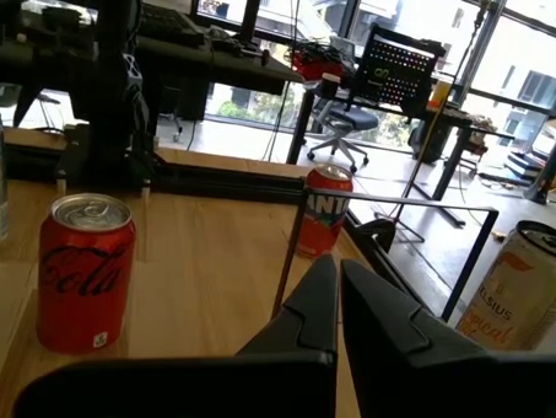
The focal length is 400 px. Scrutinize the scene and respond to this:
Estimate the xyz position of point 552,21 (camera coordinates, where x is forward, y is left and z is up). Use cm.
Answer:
(401.7, -296.4, 202.1)

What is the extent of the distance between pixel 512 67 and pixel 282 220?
4669 mm

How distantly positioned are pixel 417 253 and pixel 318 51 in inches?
58.77

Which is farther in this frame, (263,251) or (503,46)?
(503,46)

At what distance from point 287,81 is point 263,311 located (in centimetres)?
76.9

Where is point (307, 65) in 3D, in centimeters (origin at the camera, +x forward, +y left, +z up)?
(257.5, -19.6, 93.2)

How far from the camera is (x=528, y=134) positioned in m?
4.615

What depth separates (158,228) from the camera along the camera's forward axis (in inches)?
21.16

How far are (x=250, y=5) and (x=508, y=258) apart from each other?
1.296m

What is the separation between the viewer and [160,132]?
3174 mm

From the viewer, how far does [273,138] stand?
3541 mm

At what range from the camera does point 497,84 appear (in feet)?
13.946

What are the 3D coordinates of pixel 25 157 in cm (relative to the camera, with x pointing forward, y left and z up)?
(57.7, 35.0, 7.1)

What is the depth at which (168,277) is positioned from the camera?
1.492 ft

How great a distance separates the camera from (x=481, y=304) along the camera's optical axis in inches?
11.48

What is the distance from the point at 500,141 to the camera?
4.598 m

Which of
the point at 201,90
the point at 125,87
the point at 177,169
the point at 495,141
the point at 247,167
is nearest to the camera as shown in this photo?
the point at 125,87

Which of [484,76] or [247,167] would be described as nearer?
[247,167]

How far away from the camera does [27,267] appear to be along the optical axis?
0.420 meters

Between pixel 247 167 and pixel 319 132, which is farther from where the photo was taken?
pixel 319 132

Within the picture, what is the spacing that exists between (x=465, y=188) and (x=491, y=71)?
4.630 ft

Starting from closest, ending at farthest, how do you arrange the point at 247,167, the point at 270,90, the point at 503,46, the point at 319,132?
the point at 247,167
the point at 270,90
the point at 319,132
the point at 503,46

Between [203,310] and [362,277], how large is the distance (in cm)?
36.0
